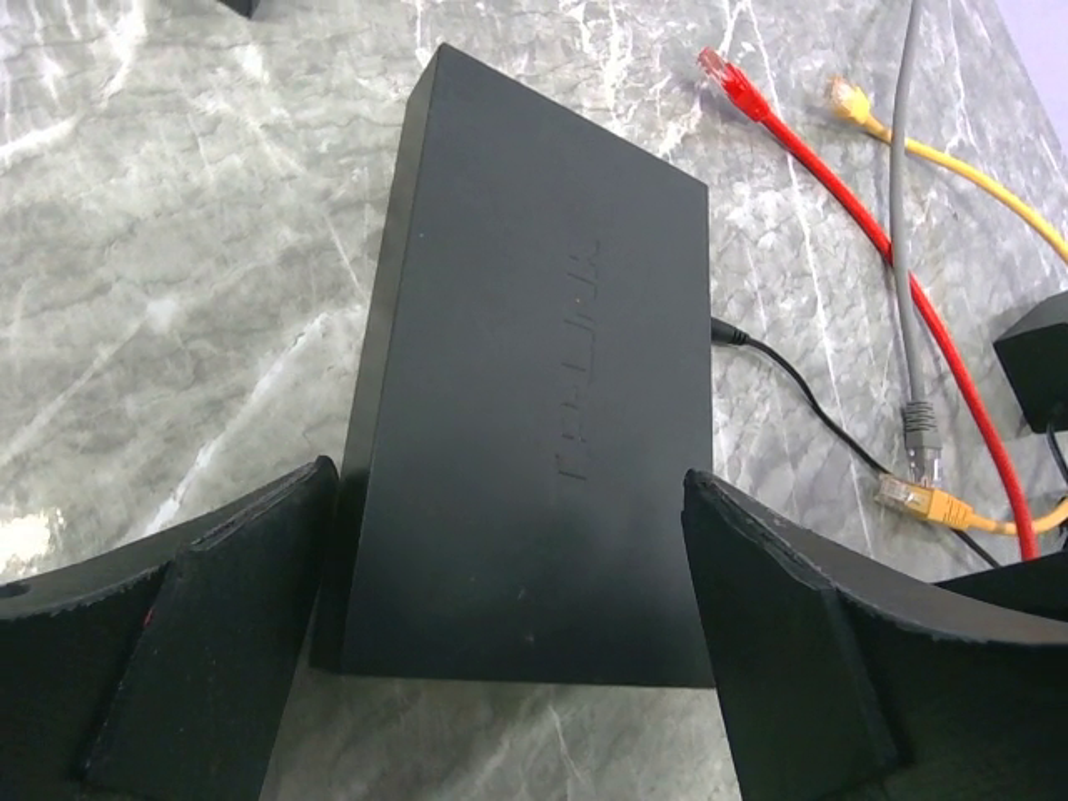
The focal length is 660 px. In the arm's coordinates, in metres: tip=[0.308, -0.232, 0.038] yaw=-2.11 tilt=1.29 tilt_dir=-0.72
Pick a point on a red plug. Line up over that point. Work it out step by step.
Red plug: at (721, 70)
Where the gripper would land: (505, 482)
Gap right in the image: about 0.103 m
Gap up in the image: about 0.193 m
Image right, in the arm's axes = (cos(yaw), sin(yaw)) = (cos(-2.11), sin(-2.11)) = (-0.513, -0.858)
Image up, in the arm's axes = (-sin(yaw), cos(yaw)) = (0.858, -0.513)
Move = gap right * image right + gap up * image up = 0.103 * (-0.513, -0.858) + 0.193 * (0.858, -0.513) = (0.113, -0.187) m
New position = tip + move = (0.308, -0.232) + (0.113, -0.187) = (0.421, -0.419) m
Length of the move = sqrt(0.113^2 + (-0.187)^2) = 0.218 m
Lined up before moving (within 0.02 m)? 0.218 >= 0.02, so no
